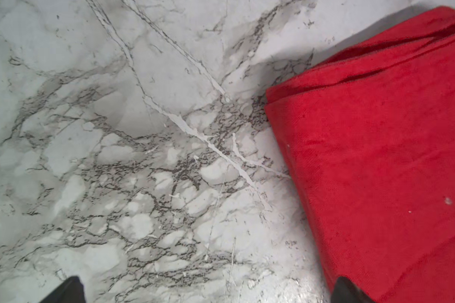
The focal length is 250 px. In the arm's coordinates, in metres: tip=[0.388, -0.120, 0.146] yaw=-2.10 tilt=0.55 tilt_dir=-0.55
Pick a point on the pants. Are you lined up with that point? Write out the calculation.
Pants: at (420, 170)
Where the gripper would land: (200, 218)
Error right in the picture ≈ 0.193 m
Error up in the picture ≈ 0.041 m
Picture right, in the arm's axes = (cos(yaw), sin(yaw)) = (cos(-2.10), sin(-2.10)) = (-0.505, -0.863)
Picture up, in the arm's axes = (-sin(yaw), cos(yaw)) = (0.863, -0.505)
Move = error right × picture right + error up × picture up = 0.193 × (-0.505, -0.863) + 0.041 × (0.863, -0.505) = (-0.062, -0.187) m
Goal = tip + move = (0.388, -0.120) + (-0.062, -0.187) = (0.326, -0.307) m
Length of the move = √((-0.062)² + (-0.187)²) = 0.197 m
Lined up (within 0.02 m)? 0.197 ≥ 0.02, so no
